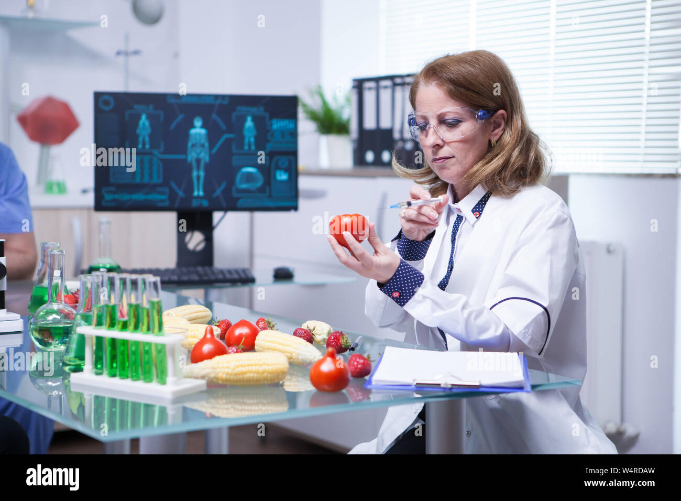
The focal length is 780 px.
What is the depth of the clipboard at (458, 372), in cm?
115.4
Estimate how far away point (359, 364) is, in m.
1.25
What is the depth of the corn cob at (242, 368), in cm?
119.2
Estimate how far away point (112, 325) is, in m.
1.20
